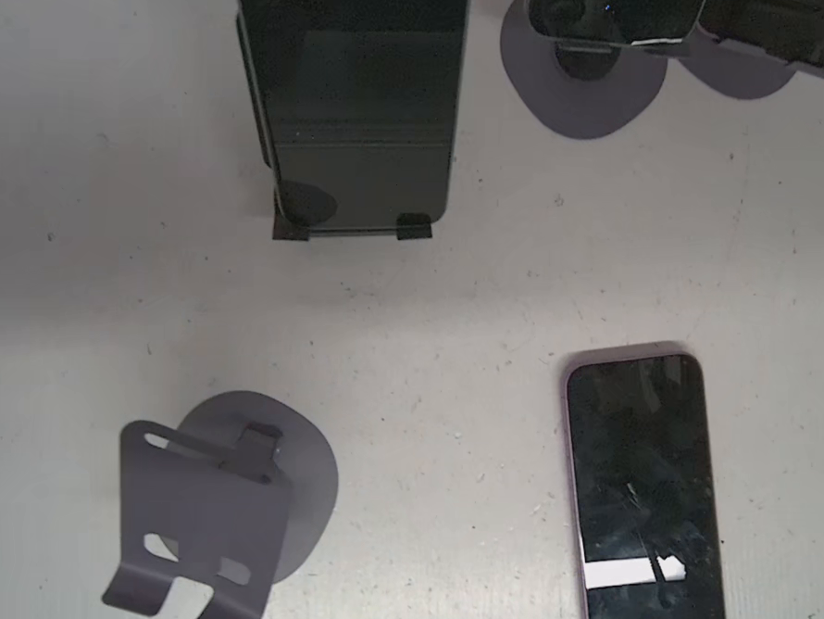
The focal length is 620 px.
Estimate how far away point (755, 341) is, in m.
0.324
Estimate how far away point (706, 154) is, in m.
0.327
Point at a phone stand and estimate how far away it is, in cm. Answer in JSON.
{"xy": [229, 486], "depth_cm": 20.8}
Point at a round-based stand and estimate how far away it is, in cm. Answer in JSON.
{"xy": [580, 108], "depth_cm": 32.1}
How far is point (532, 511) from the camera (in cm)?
31.0
